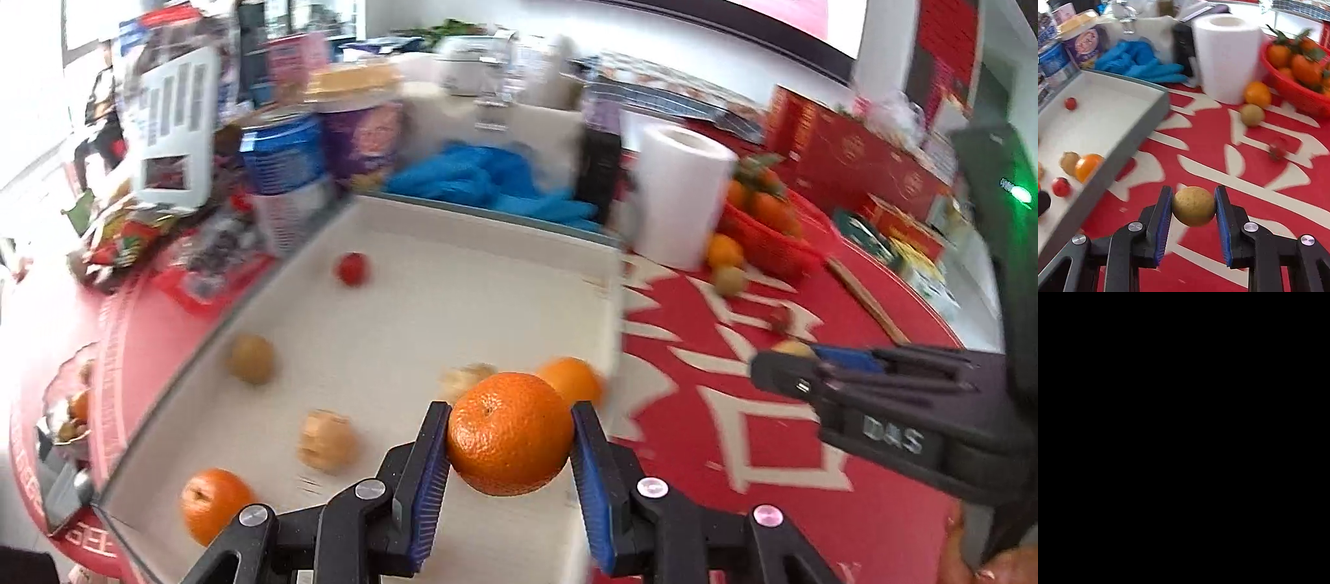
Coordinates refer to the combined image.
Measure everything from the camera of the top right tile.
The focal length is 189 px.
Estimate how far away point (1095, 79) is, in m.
0.289
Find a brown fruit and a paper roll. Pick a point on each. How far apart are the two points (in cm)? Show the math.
Brown fruit: pixel (1252, 114), depth ≈ 19.9 cm
Paper roll: pixel (1227, 56), depth ≈ 19.1 cm
Gap across the image ≈ 7.0 cm
Depth gap = 19.9 - 19.1 = 0.8 cm
Straight-line distance = √(gap across the image² + depth gap²) = √(7.0² + 0.8²) = 7.0 cm
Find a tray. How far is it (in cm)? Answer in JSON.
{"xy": [1119, 111], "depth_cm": 25.0}
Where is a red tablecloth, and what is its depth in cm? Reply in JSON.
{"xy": [1298, 208], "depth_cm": 15.0}
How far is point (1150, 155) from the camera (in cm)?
20.3
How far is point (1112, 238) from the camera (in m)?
0.068
